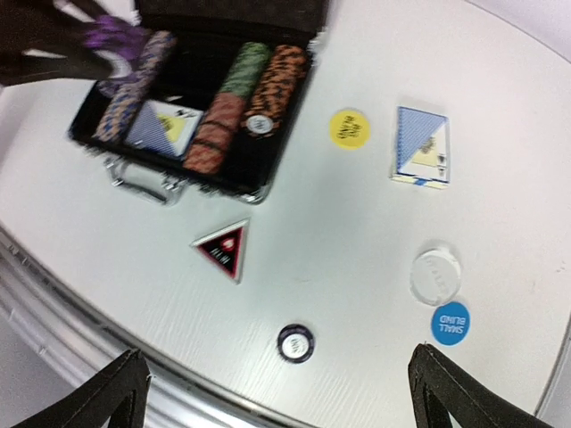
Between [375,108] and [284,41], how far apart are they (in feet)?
0.462

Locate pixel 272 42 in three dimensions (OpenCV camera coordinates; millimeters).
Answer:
(-8, -214, 340)

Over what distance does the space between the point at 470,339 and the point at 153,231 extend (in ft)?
1.300

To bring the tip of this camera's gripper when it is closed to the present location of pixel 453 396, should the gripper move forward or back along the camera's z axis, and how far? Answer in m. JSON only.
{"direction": "back", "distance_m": 0.029}

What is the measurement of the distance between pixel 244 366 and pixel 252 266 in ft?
0.366

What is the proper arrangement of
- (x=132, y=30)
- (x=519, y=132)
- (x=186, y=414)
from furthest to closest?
(x=519, y=132) → (x=186, y=414) → (x=132, y=30)

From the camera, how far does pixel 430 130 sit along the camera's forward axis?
1.056 feet

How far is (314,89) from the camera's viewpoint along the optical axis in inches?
14.42

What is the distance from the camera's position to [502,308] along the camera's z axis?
29.1 centimetres

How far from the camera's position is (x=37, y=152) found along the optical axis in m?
0.388

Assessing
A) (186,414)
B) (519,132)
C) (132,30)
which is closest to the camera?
(132,30)

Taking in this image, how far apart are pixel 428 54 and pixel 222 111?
0.308 m

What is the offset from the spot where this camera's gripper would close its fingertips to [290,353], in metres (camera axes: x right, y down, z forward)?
(0.013, 0.095, 0.209)

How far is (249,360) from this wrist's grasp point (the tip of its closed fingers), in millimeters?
239

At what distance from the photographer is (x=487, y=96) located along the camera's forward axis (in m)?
0.349

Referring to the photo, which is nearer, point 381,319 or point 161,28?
point 381,319

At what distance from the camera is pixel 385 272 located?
314mm

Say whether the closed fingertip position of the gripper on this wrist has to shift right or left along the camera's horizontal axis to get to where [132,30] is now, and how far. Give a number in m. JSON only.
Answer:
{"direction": "left", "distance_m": 0.077}

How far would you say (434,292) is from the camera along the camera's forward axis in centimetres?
30.1

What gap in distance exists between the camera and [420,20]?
0.385 meters

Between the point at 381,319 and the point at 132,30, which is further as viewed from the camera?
the point at 381,319

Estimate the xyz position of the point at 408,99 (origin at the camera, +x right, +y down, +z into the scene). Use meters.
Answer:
(0.167, -0.149, 0.355)

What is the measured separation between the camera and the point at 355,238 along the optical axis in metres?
0.325

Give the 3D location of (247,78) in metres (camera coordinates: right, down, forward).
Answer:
(-0.036, -0.157, 0.328)

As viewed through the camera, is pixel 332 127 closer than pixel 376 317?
No

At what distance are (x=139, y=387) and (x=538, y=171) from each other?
19.22 inches

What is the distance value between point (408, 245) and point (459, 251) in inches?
2.59
